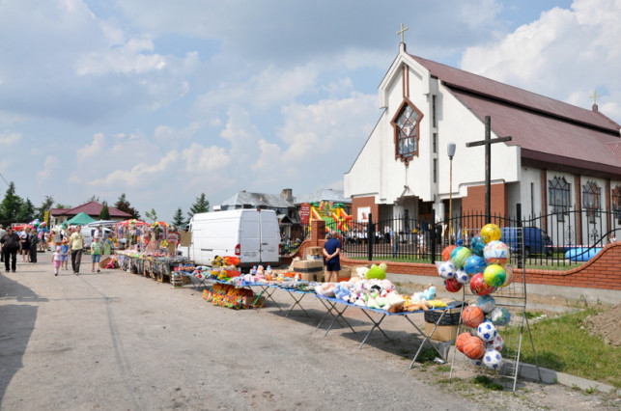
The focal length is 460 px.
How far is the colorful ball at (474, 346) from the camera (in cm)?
551.6
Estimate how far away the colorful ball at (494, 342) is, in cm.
560.9
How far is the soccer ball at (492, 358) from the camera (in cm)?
549.2
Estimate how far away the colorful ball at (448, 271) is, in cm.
609.4
